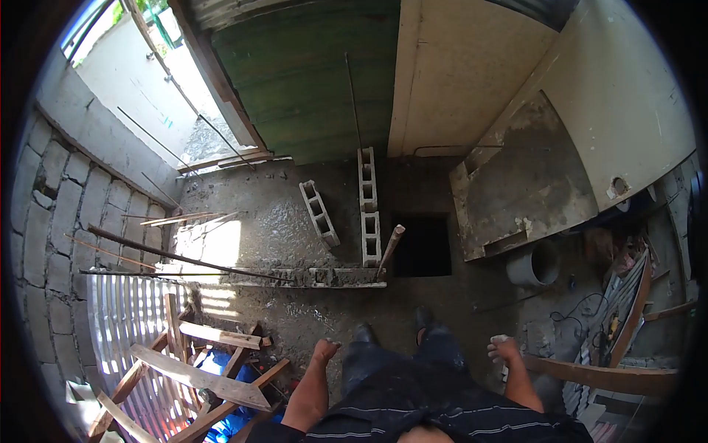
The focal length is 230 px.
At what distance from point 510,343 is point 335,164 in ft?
4.871

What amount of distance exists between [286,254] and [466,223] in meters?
1.178

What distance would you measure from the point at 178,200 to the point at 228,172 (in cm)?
54.8

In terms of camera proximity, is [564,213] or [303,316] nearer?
[564,213]

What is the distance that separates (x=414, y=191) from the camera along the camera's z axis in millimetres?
1525

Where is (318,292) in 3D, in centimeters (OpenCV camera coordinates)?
(-23.8, 37.4, 128.7)

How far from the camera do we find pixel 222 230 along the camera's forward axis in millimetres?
1454

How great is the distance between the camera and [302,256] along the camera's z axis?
1.388m

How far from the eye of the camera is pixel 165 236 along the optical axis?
54.38 inches

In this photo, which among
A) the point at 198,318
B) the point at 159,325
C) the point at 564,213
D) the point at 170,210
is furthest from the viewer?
the point at 170,210

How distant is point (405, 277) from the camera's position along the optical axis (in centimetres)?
137.6

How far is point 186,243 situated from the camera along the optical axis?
1.424 meters

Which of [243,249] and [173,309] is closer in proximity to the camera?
[173,309]

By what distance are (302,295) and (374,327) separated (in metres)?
0.468

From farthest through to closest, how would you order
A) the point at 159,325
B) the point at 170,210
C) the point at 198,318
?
the point at 170,210
the point at 198,318
the point at 159,325

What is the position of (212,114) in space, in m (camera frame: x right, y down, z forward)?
(-2.000, -1.555, 2.349)

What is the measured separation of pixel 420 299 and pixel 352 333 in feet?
1.520

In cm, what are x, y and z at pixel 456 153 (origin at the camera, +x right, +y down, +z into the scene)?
(72.0, -55.5, 150.1)

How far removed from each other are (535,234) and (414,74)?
0.940 metres

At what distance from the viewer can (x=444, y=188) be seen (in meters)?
1.506

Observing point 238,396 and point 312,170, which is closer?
point 238,396

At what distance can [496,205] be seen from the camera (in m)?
1.081

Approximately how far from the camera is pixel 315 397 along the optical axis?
0.395 m
